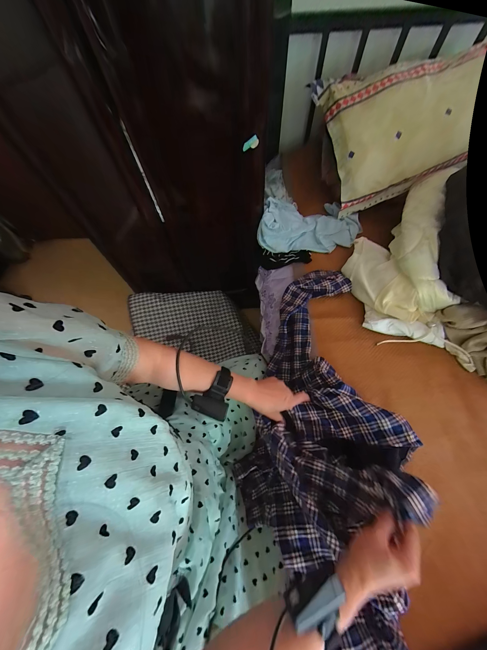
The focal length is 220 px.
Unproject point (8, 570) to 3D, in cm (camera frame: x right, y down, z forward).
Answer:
(-14.5, 15.1, 13.3)

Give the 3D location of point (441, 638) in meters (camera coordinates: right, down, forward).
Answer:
(0.325, 0.513, 0.353)

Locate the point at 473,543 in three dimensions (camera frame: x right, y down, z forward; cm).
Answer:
(43.2, 41.0, 40.5)

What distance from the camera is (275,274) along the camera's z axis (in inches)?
30.96

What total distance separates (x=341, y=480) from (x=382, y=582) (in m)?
0.123

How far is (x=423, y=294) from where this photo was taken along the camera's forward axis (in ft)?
1.895

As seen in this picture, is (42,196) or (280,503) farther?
(42,196)

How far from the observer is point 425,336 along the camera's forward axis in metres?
0.586

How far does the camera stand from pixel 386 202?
79.3 centimetres

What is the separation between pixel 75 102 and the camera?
664 millimetres

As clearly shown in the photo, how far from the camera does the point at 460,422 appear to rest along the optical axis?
0.510m

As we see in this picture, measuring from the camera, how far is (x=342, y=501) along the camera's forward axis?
394mm

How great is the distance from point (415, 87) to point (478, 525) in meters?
1.179

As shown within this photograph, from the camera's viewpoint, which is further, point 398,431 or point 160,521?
point 398,431

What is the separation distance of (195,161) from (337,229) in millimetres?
593

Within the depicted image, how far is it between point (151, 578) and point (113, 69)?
76.5 centimetres

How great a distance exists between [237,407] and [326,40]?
1424mm

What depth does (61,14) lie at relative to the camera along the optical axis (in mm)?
316

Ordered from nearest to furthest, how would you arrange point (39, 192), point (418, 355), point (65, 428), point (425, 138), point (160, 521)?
point (65, 428) → point (160, 521) → point (418, 355) → point (425, 138) → point (39, 192)

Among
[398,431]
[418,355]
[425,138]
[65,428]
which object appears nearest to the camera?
[65,428]

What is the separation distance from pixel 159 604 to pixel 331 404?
401 millimetres

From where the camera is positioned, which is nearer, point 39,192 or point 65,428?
point 65,428

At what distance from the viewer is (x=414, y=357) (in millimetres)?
596
